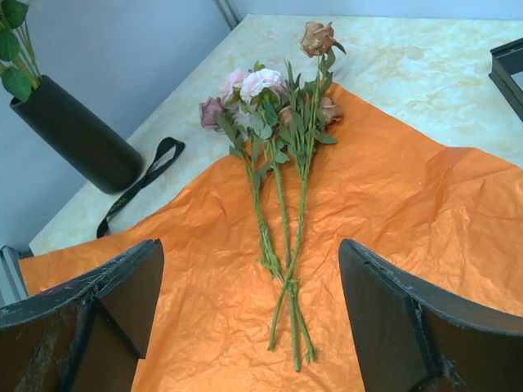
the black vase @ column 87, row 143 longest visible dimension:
0.206 metres
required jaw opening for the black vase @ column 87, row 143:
0.085 metres
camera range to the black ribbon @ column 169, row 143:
0.641 metres
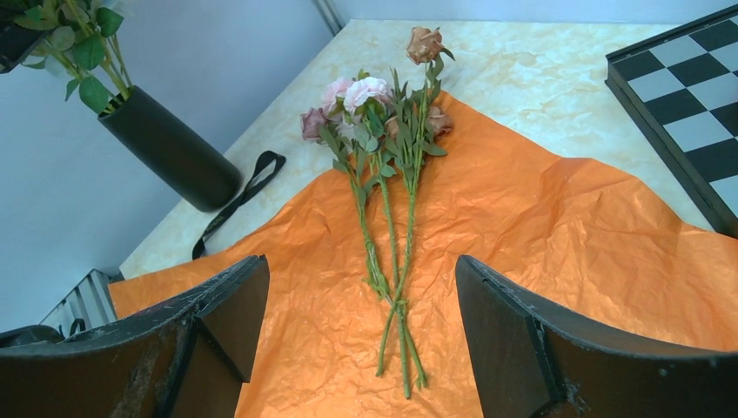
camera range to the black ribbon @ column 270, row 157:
0.642 metres
